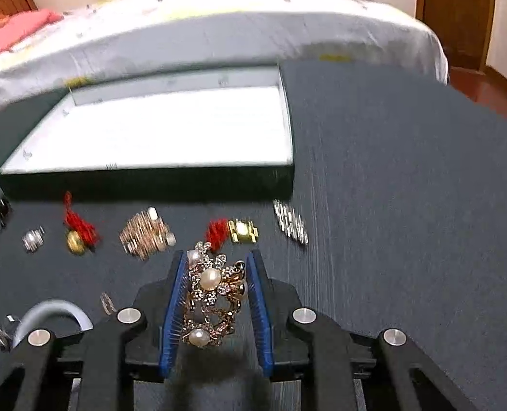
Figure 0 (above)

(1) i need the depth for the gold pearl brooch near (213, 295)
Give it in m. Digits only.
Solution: 0.118
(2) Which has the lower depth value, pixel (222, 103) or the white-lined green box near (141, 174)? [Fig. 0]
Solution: white-lined green box near (141, 174)
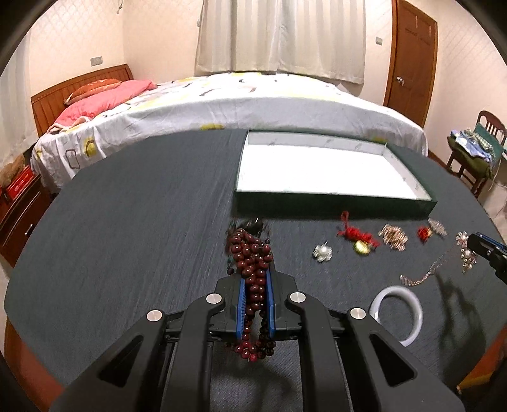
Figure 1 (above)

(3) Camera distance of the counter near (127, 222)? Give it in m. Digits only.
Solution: 0.238
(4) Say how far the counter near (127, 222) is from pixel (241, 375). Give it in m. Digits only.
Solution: 0.244
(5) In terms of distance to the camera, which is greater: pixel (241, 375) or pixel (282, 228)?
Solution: pixel (282, 228)
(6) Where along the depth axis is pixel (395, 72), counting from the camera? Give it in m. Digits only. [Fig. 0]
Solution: 0.457
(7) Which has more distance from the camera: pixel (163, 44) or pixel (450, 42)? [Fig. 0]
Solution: pixel (450, 42)
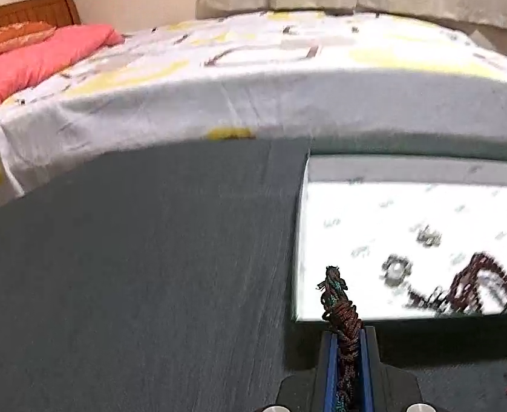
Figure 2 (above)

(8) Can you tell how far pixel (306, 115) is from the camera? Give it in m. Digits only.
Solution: 0.548
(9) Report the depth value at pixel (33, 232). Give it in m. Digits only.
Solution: 0.386
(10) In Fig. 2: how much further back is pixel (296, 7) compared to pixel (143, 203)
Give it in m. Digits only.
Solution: 1.256
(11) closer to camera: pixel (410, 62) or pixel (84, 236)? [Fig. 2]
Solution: pixel (84, 236)
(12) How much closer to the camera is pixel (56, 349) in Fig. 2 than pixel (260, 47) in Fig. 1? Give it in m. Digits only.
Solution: 1.078
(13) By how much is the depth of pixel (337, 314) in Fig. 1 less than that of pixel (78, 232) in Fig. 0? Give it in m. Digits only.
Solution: 0.150
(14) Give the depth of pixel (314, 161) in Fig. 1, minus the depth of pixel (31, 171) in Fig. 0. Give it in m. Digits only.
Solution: 0.114
